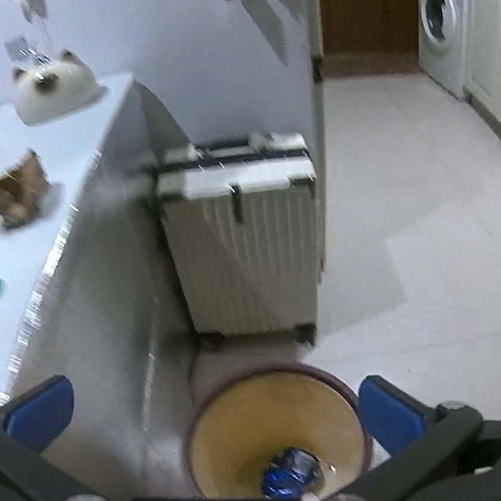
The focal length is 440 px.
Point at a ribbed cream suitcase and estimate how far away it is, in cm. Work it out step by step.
Position in the image: (238, 205)
Opposite edges: (167, 239), (318, 239)
Span in the image = 318 - 167 = 151 px
Real span: about 34.0 cm
Distance from the camera = focal length * real span / span in the image = 440 * 34.0 / 151 = 99.1 cm
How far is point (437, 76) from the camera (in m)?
2.334
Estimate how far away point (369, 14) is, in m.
2.538
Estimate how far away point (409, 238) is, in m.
1.459
